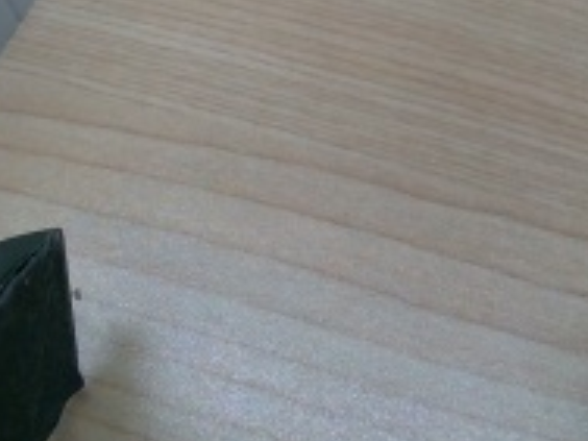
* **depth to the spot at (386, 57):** 0.125 metres
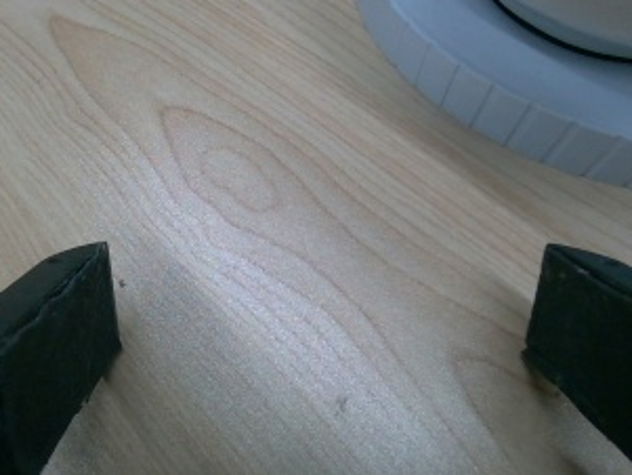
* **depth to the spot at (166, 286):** 0.101 metres
